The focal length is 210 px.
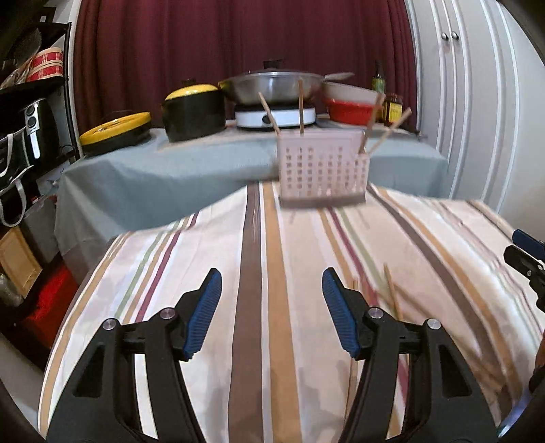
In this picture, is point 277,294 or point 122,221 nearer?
point 277,294

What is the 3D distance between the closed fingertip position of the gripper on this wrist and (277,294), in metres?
0.133

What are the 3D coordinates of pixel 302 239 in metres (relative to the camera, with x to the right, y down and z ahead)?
(0.051, 0.030, 0.339)

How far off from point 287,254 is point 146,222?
46.5cm

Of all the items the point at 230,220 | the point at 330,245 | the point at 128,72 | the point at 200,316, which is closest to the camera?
the point at 200,316

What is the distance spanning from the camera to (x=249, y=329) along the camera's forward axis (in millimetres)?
210

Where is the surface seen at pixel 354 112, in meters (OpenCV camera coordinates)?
(0.255, -0.336, 0.551)

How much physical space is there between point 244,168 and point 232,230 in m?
0.197

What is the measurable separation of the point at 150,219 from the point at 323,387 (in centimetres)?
58.8

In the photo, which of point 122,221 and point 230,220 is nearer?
point 230,220

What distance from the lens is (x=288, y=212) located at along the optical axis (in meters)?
0.404

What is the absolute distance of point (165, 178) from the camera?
19.04 inches

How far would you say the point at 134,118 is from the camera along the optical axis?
0.541m

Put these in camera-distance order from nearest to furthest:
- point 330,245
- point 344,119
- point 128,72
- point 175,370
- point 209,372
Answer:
point 175,370
point 209,372
point 330,245
point 344,119
point 128,72

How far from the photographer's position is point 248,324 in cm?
21.5

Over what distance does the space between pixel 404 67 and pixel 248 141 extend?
2.742 feet

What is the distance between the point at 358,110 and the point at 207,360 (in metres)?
0.695

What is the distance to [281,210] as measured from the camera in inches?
16.28

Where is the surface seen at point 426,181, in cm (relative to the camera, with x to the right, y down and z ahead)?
(50.1, -12.6, 53.5)

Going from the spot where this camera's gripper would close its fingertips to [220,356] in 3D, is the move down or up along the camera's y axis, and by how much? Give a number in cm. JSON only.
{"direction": "down", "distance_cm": 10.6}

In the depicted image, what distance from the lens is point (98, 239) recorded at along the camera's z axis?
51.6cm

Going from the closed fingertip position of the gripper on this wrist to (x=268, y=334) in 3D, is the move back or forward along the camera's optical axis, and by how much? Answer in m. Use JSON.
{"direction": "forward", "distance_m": 0.073}

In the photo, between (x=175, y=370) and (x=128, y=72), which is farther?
(x=128, y=72)

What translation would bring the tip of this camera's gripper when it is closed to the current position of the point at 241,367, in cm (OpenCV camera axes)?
(-3.0, 11.2, 4.0)

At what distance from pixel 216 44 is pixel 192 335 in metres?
1.097

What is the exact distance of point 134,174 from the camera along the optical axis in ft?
1.560

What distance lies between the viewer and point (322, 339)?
0.193 meters
